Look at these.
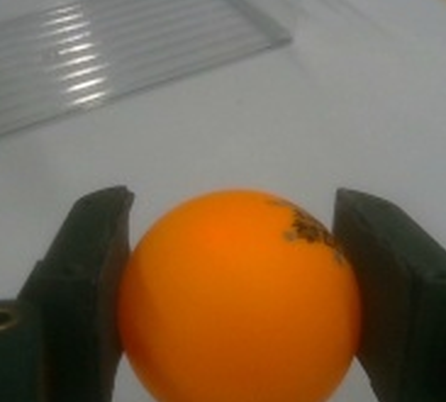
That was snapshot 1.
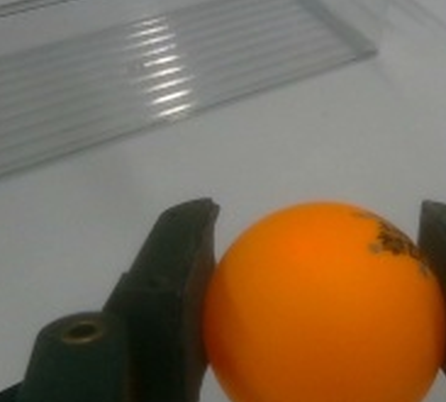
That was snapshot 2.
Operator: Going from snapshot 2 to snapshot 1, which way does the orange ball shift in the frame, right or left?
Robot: Left
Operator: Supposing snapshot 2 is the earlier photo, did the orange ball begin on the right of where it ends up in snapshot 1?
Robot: Yes
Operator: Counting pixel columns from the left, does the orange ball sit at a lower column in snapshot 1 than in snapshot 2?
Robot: Yes
